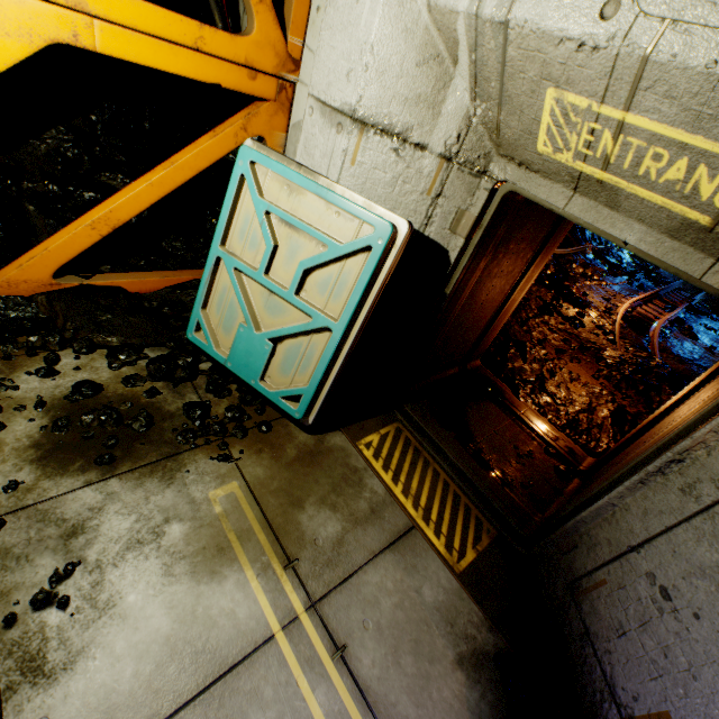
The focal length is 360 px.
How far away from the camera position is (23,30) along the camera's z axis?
2438mm

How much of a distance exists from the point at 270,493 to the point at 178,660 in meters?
1.12

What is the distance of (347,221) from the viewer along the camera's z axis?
2.76 m

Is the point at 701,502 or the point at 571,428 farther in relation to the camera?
the point at 571,428

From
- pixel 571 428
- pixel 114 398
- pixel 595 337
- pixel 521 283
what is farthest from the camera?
pixel 595 337

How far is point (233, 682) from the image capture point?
6.64ft

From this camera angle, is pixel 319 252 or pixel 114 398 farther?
pixel 114 398

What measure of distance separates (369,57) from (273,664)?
3935mm

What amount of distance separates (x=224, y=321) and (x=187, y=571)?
6.83 ft

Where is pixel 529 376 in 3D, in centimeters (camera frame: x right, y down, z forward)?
(246, 25, 519)

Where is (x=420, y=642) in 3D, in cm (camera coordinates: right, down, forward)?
(42, 194, 247)

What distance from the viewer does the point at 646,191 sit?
1.94 metres

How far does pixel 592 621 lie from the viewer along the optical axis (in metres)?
2.47

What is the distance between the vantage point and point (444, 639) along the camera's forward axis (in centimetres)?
252

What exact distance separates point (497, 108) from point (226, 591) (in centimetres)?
359

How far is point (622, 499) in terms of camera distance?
8.08ft

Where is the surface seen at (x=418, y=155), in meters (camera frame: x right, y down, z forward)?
(0.45, -1.54, 2.72)

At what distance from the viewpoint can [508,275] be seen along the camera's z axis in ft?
13.0

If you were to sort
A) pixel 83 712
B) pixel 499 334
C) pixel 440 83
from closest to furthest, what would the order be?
pixel 83 712 → pixel 440 83 → pixel 499 334

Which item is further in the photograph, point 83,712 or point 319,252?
point 319,252

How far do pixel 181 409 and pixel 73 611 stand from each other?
155cm

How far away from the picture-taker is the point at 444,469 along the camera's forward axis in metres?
3.61

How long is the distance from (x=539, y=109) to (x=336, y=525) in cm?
316
